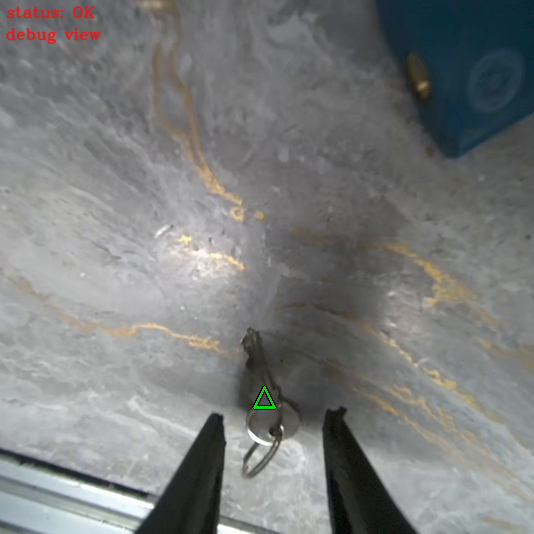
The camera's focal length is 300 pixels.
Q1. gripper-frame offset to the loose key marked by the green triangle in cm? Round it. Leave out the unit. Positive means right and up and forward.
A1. (0, 0, 1)

